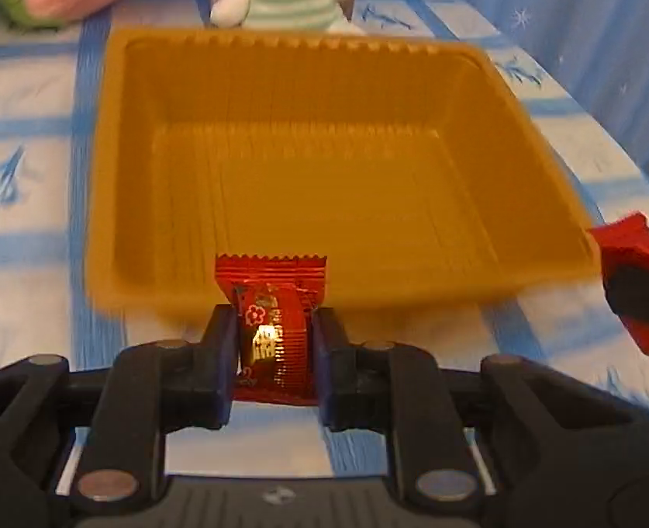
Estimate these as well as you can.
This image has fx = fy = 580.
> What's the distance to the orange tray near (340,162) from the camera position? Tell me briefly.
Roughly 39.3 cm from the viewpoint.
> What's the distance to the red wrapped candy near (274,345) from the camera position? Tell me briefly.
Roughly 14.3 cm from the viewpoint.
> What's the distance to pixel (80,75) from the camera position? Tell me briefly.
Roughly 40.7 cm from the viewpoint.
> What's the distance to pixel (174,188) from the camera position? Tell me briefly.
Roughly 34.9 cm from the viewpoint.
